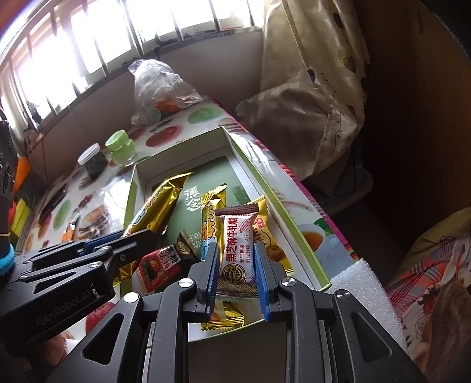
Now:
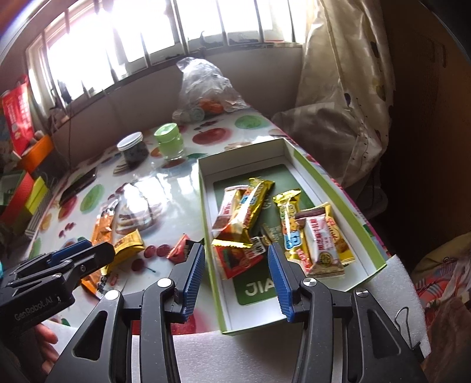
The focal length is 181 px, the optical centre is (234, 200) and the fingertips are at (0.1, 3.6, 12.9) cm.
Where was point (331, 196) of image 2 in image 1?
[263, 188]
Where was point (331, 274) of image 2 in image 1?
[242, 294]
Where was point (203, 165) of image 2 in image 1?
[141, 169]
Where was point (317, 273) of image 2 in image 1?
[222, 289]
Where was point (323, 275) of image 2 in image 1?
[230, 292]
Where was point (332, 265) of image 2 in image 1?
[244, 284]
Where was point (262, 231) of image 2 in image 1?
[180, 238]
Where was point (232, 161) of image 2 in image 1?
[171, 160]
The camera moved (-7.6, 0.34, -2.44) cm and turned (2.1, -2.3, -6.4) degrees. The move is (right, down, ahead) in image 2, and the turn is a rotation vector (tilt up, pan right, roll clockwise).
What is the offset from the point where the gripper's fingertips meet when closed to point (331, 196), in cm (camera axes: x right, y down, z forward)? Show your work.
Match in image 1: (263, 188)
Lens distortion: too large to triangulate
Depth ~ 18.7 cm
Right of the camera ~ 11.0 cm
Down from the camera ~ -0.5 cm
Offset = (right, down, depth) - fingertips = (11.0, -0.5, 18.7) - (0.1, 3.6, 12.9) = (10.9, -4.1, 5.8) cm
Is that point where the fingertips would close? no
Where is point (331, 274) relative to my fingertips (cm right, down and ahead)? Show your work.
Match in image 1: (242, 294)
Lens distortion: too large to triangulate
Depth ~ 12.6 cm
Right of the camera ~ 8.1 cm
Down from the camera ~ 6.2 cm
Offset = (right, down, depth) - fingertips = (8.1, 6.2, 12.6) - (0.1, 3.6, 12.9) = (8.0, 2.6, -0.3) cm
Is that point where the fingertips would close? no
